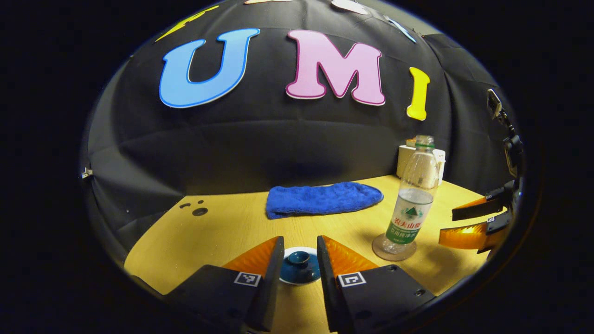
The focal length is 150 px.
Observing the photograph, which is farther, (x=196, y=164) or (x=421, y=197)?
(x=196, y=164)

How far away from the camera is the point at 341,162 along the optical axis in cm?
52.2

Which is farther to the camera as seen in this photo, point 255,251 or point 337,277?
point 255,251

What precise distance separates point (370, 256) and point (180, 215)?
533 millimetres

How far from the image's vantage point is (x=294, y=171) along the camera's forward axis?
0.503 m

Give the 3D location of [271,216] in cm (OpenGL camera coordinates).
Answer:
(-7.4, -13.7, -36.8)

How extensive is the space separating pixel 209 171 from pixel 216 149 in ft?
0.326

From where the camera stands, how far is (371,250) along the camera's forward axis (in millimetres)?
223

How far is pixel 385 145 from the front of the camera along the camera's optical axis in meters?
0.529

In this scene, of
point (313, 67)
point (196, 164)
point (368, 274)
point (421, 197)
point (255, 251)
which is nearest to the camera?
point (368, 274)

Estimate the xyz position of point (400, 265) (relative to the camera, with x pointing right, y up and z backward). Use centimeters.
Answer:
(17.3, -18.7, -16.0)

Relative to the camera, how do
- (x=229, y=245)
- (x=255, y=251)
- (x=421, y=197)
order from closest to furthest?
(x=255, y=251), (x=421, y=197), (x=229, y=245)

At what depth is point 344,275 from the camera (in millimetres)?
67

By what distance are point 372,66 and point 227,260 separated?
0.733 m

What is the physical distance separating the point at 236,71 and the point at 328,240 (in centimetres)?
45.7

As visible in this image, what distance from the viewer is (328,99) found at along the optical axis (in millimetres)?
395

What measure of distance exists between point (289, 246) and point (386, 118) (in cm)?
56.0

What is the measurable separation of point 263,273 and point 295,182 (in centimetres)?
45.5

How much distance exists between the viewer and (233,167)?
451 mm

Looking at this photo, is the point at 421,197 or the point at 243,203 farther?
the point at 243,203

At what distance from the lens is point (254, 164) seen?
1.508 ft

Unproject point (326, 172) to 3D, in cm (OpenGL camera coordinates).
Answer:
(9.5, -1.0, -53.2)

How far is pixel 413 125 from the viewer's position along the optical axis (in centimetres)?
50.2
